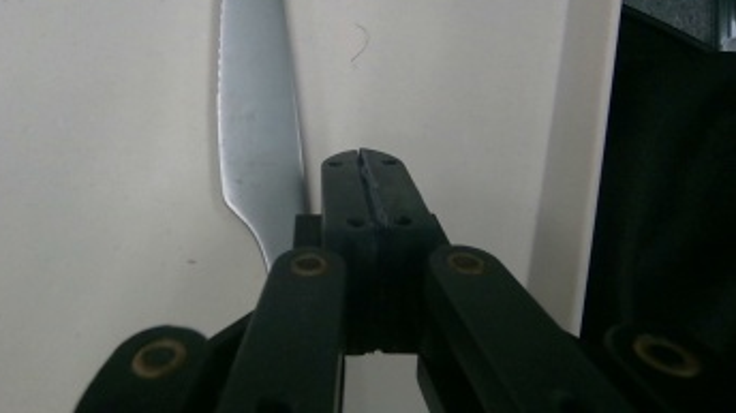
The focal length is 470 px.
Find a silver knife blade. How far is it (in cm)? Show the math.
Location: (262, 176)
Opposite edges: (220, 86), (294, 80)
Apparent span = √((294 − 220)² + (86 − 80)²) = 74 px
Physical span ≈ 2.0 cm
Depth = focal length × physical span ÷ apparent span = 470 × 2.0 ÷ 74 = 12.7 cm
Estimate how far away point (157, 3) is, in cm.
12.7
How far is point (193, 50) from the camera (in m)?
0.126
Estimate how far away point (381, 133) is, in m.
0.129
